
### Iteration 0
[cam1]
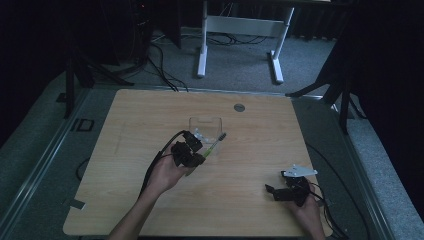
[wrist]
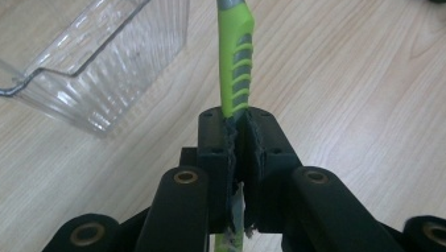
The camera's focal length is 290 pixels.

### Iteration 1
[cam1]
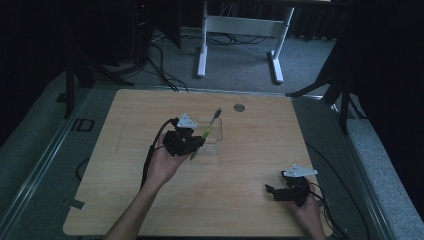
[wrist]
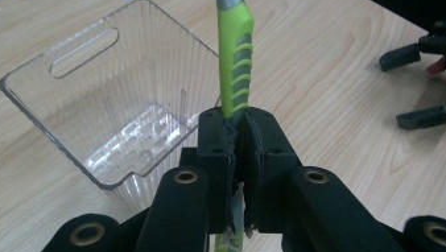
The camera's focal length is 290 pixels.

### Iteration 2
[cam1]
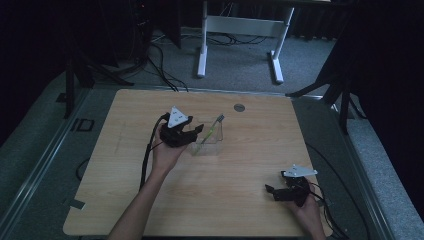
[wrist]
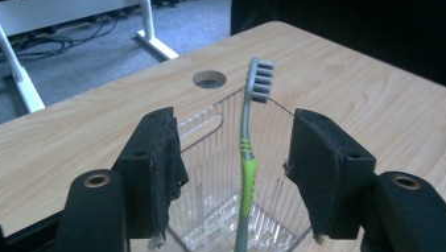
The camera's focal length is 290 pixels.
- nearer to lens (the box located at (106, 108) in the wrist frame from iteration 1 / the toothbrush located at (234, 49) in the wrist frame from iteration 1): toothbrush
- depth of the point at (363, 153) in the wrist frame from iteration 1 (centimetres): 29.7
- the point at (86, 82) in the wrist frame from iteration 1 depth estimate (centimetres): 20.2
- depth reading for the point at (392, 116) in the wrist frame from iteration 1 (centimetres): 32.8
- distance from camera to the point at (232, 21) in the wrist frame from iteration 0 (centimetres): 8.4
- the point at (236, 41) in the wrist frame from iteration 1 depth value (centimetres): 8.6
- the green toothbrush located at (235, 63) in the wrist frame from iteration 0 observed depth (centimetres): 9.0
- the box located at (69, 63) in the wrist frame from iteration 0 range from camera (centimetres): 20.2
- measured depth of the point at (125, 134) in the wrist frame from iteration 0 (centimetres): 19.6
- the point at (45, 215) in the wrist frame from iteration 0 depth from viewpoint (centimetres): 17.9
